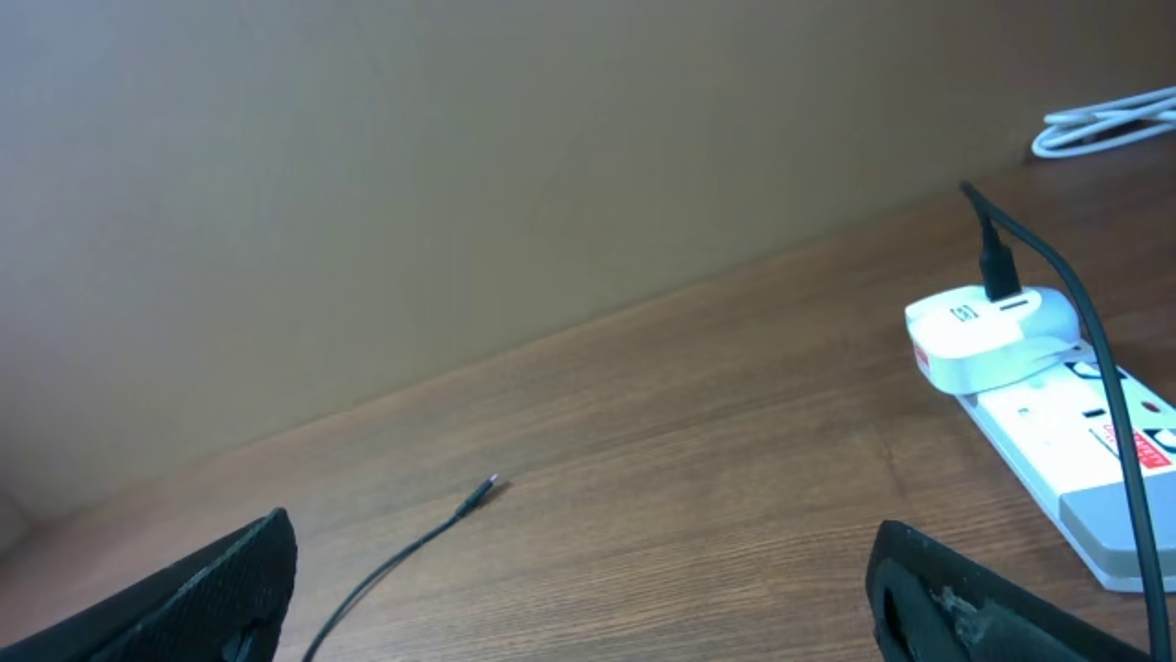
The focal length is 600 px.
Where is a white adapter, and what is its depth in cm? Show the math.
Location: (985, 341)
Edge pixels: (981, 288), (1010, 381)
Size in pixels = √((1010 - 981)² + (381 - 288)²) = 97 px
Physical size ≈ 5.0 cm
Distance from the camera = focal length × physical size / size in pixels = 600 × 5.0 / 97 = 30.9 cm
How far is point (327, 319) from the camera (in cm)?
67.2
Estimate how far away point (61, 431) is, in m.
0.781
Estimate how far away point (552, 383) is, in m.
0.555
